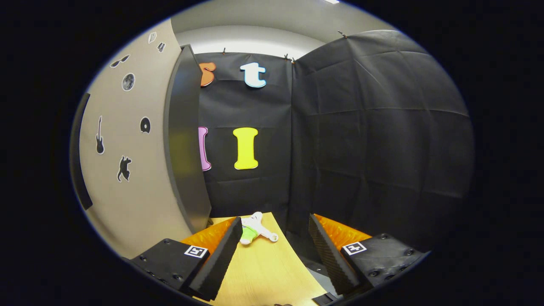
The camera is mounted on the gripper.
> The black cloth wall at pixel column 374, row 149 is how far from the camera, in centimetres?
Depth: 45.6 centimeters.
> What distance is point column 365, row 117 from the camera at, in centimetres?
Close to 47.5 centimeters.
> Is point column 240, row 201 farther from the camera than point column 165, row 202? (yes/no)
yes
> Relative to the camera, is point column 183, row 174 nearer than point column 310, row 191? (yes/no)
yes
